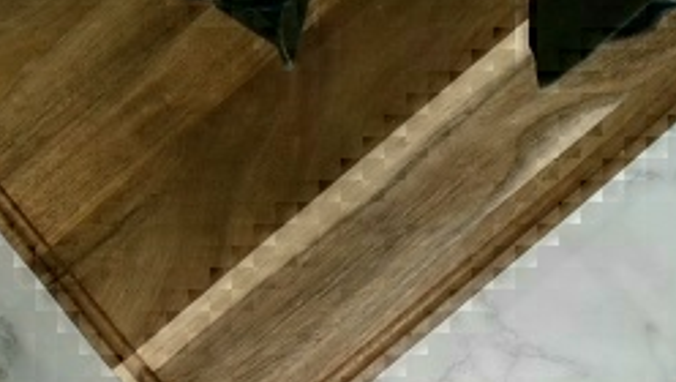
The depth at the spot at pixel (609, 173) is 44.8 centimetres.
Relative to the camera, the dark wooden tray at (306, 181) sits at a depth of 44.3 centimetres.
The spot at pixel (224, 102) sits 44.9 centimetres from the camera.
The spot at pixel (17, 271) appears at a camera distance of 44.7 centimetres.
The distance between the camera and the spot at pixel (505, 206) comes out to 44.3 centimetres.
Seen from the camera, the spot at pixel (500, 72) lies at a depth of 45.4 centimetres.
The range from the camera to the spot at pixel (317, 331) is 43.1 centimetres.
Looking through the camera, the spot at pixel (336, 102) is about 45.0 centimetres away.
